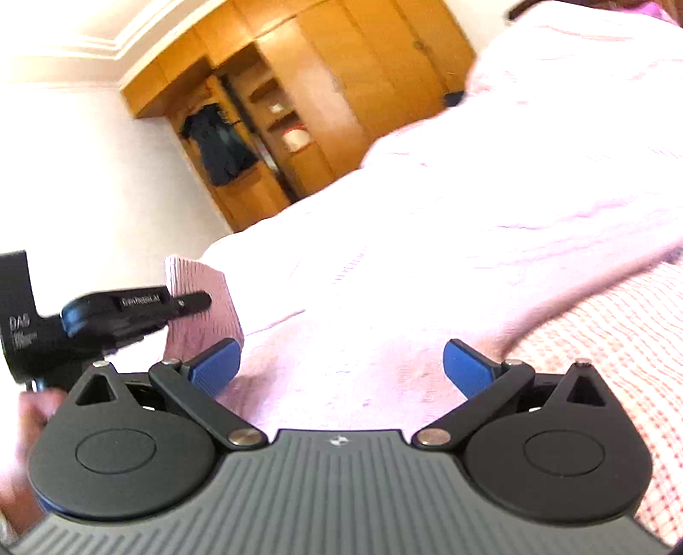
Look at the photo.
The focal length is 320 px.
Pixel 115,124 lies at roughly 8.1 feet from the camera.
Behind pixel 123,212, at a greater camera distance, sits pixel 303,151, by 1.8 feet.
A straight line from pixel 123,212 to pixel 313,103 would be 6.6 feet long.
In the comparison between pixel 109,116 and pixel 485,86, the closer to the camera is pixel 485,86.
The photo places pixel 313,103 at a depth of 8.4 feet.
